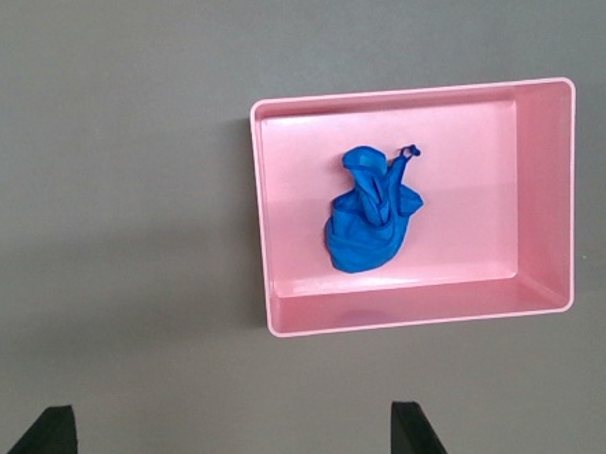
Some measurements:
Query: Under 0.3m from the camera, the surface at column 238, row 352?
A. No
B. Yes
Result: A.
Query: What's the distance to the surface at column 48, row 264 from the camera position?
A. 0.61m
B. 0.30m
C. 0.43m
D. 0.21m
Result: A.
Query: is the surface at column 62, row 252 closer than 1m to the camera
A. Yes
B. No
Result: A.
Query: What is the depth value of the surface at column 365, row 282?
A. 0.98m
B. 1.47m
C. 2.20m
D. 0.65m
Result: D.
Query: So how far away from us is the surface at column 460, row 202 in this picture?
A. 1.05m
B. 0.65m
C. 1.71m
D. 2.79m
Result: B.
